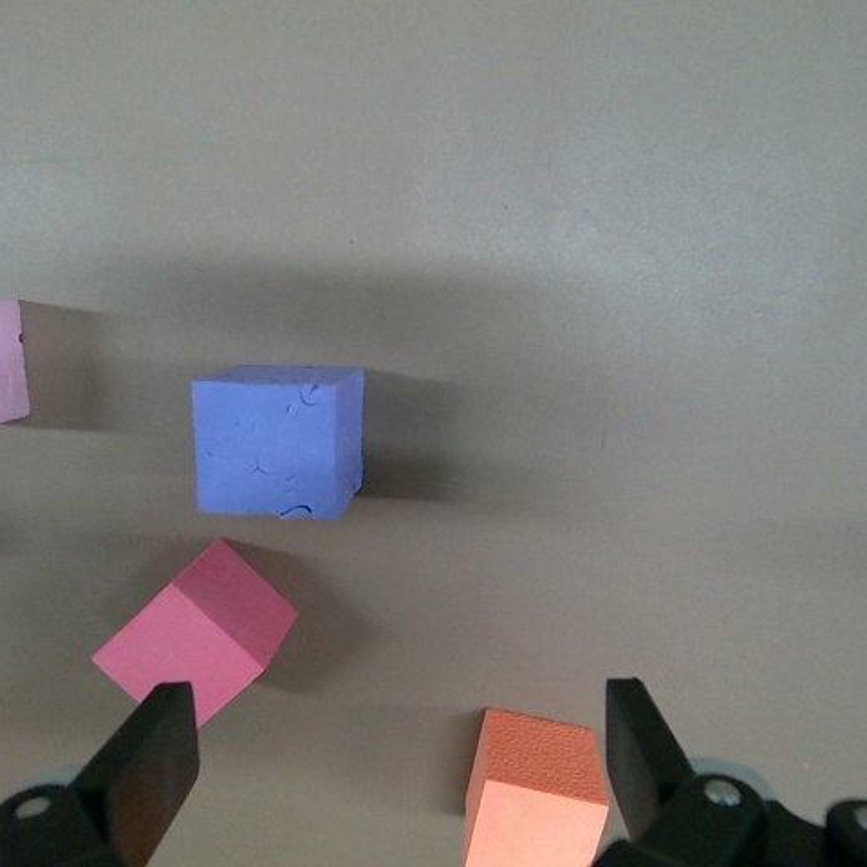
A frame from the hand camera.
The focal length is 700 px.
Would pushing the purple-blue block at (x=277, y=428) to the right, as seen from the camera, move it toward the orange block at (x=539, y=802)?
yes
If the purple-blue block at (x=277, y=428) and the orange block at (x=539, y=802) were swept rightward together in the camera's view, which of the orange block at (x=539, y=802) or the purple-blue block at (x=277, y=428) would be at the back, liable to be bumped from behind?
the purple-blue block
